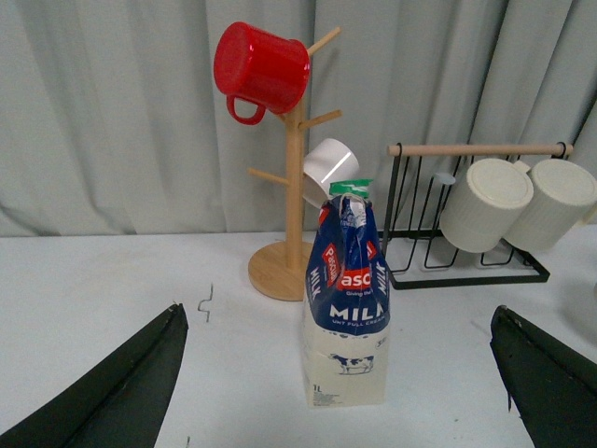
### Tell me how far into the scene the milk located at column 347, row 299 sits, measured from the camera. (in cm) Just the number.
27.0

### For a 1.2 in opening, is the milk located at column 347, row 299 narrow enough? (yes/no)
No

